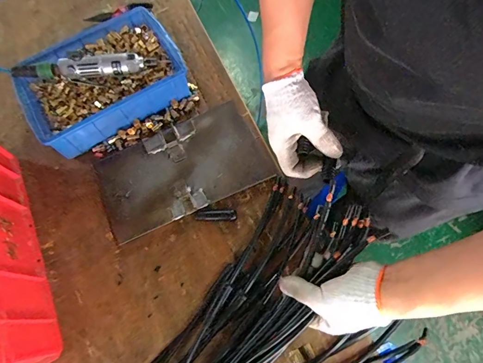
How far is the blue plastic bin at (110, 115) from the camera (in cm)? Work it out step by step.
Edge pixels: (26, 119), (174, 41)
True size ≈ 32.8 cm
Size in pixels = √((174 - 26)² + (119 - 41)²) = 167 px
Focal length ≈ 340 px
Depth = focal length · true size / size in pixels = 340 · 32.8 / 167 = 66.8 cm
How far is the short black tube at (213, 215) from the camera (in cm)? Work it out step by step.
Edge pixels: (194, 214), (236, 214)
True size ≈ 7.4 cm
Size in pixels = 236 - 194 = 42 px
Depth = focal length · true size / size in pixels = 340 · 7.4 / 42 = 59.9 cm
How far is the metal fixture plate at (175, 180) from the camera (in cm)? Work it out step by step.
Edge pixels: (105, 211), (260, 140)
True size ≈ 32.1 cm
Size in pixels = √((260 - 105)² + (211 - 140)²) = 170 px
Depth = focal length · true size / size in pixels = 340 · 32.1 / 170 = 64.2 cm
